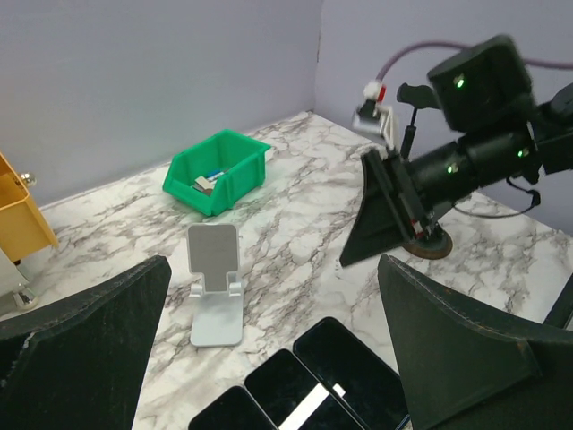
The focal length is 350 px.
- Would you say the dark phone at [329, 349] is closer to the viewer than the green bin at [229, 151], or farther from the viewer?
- closer
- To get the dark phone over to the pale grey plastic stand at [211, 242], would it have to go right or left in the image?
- left
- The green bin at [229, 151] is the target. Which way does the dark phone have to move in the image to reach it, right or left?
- left
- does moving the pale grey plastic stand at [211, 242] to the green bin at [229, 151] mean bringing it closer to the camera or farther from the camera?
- farther
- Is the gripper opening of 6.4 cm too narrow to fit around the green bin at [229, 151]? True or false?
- true
